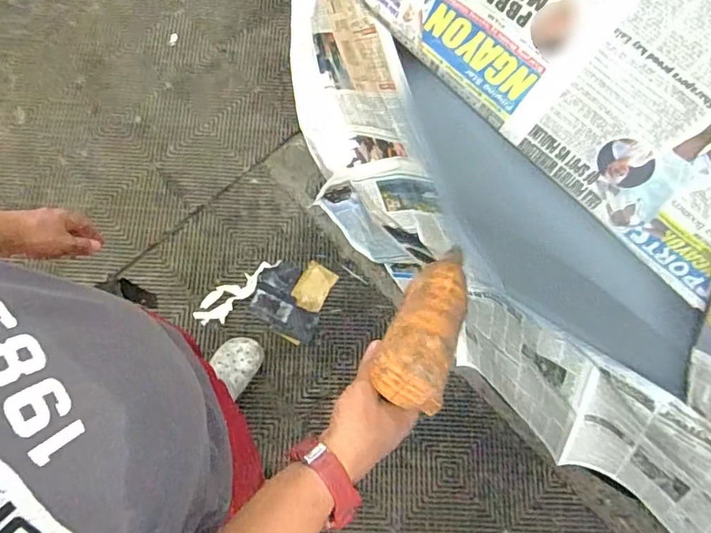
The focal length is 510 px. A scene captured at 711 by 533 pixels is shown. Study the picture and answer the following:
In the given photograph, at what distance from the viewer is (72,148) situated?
1516 millimetres

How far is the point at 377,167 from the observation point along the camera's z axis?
807mm

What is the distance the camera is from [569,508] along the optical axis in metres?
1.388

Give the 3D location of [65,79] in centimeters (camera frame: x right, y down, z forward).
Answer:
(-94.0, -60.6, 159.0)

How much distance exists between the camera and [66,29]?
1.622 m

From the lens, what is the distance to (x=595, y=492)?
139.4 cm

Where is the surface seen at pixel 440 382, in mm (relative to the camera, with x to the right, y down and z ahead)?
(76, 103, 465)

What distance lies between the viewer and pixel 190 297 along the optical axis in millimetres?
1437

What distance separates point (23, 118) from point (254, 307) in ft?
3.120

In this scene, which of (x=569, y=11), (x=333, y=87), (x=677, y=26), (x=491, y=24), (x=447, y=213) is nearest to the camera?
(x=677, y=26)

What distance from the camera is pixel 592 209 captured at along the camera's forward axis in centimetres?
53.8

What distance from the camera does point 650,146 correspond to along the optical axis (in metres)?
0.467

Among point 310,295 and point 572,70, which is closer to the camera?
point 572,70

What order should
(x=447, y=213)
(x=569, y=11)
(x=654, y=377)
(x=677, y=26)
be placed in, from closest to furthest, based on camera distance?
(x=677, y=26)
(x=569, y=11)
(x=654, y=377)
(x=447, y=213)

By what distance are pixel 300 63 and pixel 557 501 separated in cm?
126.5

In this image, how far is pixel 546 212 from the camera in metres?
0.592

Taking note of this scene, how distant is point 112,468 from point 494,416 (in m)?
1.254

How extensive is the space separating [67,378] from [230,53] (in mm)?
1567

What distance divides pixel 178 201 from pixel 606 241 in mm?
1265

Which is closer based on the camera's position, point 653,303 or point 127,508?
point 127,508

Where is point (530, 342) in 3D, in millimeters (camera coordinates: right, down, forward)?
(272, 117, 814)

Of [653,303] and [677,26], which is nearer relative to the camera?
[677,26]

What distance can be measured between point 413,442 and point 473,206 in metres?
0.941
